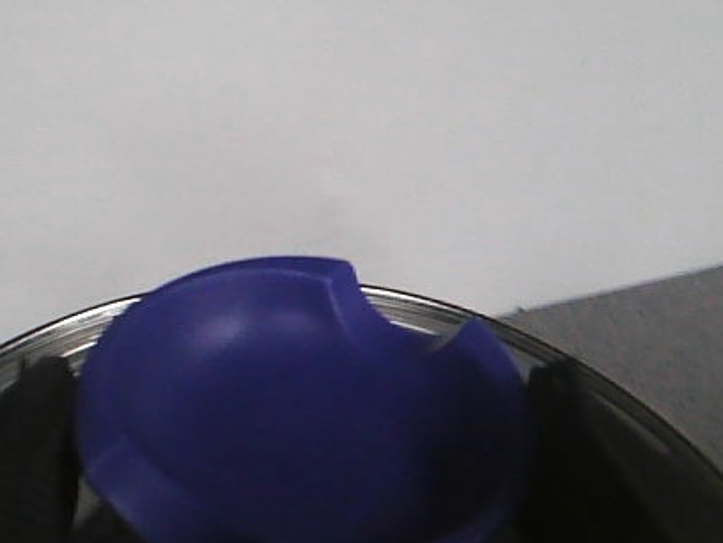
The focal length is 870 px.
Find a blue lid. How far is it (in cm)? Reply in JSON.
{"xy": [291, 442], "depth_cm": 12.0}
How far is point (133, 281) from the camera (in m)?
0.42
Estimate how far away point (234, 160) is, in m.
0.42
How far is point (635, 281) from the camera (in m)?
0.57
